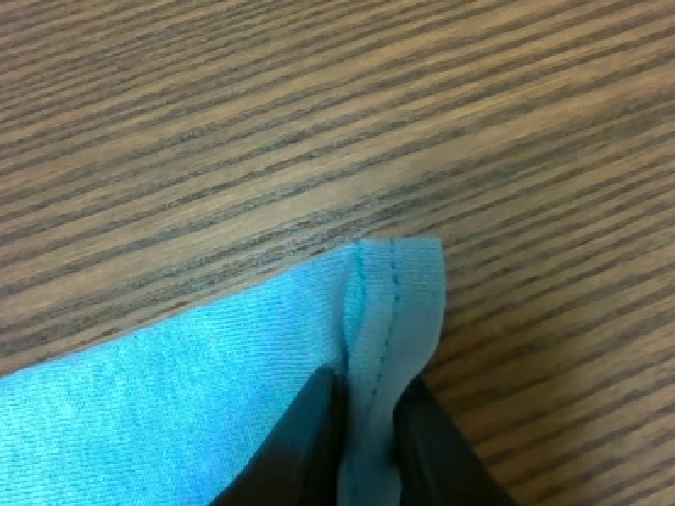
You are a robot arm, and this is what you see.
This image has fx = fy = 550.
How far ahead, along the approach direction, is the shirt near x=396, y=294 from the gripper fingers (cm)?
1.2 centimeters
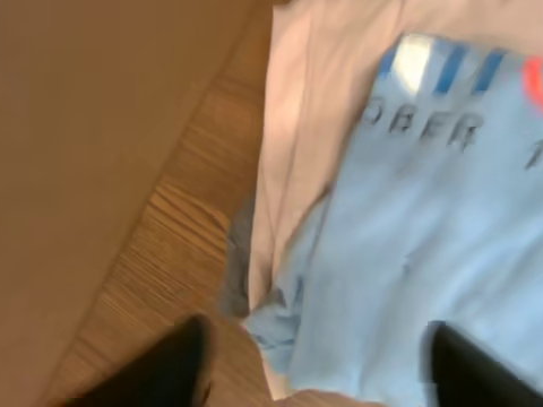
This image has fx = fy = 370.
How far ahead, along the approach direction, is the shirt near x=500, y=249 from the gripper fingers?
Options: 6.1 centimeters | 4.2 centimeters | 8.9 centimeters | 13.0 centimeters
8.9 centimeters
